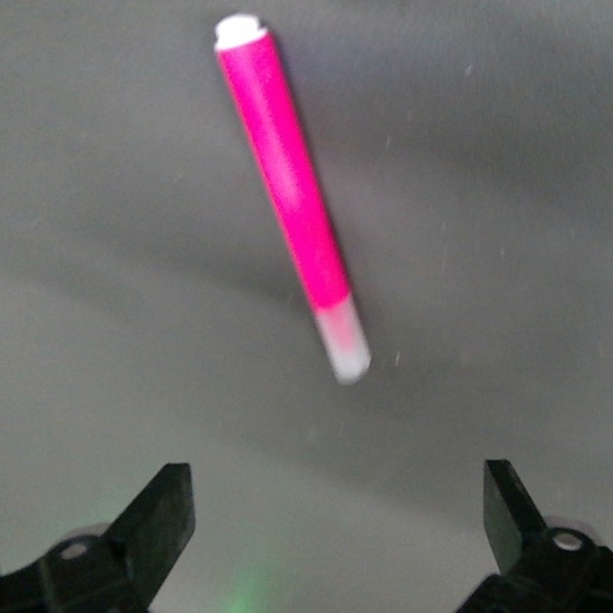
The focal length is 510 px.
### Operator check: the magenta-pink marker left or right of TCP?
[A] left
[B] right
[A]

### Along the approach direction, how far is the magenta-pink marker past the fingertips?
[A] 0.4 in
[B] 0.9 in
[A]

### Give the vertical distance between the gripper's pointing direction and the magenta-pink marker in the hand-mounted camera view.
[A] up 3.8 in
[B] down 3.8 in
[A]

